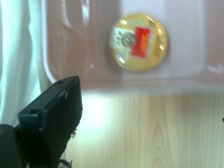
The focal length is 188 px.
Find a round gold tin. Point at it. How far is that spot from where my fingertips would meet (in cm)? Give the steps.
Where the fingertips would meet: pixel (150, 89), depth ≈ 11.2 cm
Round gold tin: pixel (139, 41), depth ≈ 24.0 cm
Ahead = object depth - fingertip depth = 24.0 - 11.2 = 12.8 cm
Right of the fingertips ≈ -0.5 cm
Down from the fingertips ≈ -5.3 cm
Total distance = √(ahead² + right² + down²) = √(12.8² + (-0.5)² + (-5.3)²) = 13.9 cm
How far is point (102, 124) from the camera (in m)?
0.255
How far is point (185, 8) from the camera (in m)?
0.244
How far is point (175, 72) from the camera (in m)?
0.247
